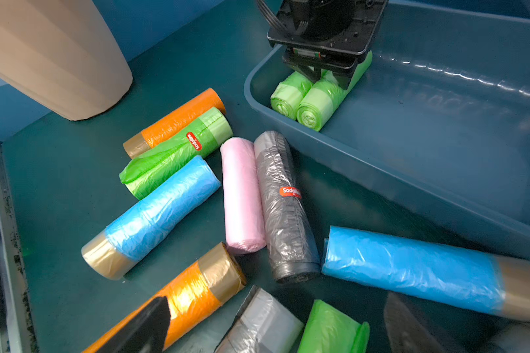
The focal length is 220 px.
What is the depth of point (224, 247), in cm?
21.2
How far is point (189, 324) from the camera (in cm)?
19.6
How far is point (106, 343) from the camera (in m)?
0.066
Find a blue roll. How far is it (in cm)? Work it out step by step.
Location: (142, 227)
Edges: (137, 202), (166, 235)
Span in pixels = √((166 − 137)² + (235 − 202)²) = 44 px
Real span ≈ 4.8 cm
Depth = focal length × real span / span in pixels = 220 × 4.8 / 44 = 24.0 cm
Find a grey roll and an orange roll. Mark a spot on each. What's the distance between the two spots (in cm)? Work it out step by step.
Grey roll: at (295, 263), depth ≈ 19.1 cm
Orange roll: at (173, 123), depth ≈ 32.0 cm
Gap in the image plane ≈ 21.8 cm
Depth gap = 32.0 − 19.1 = 12.9 cm
Distance = √(gap in the image plane² + depth gap²) = √(21.8² + 12.9²) = 25.3 cm
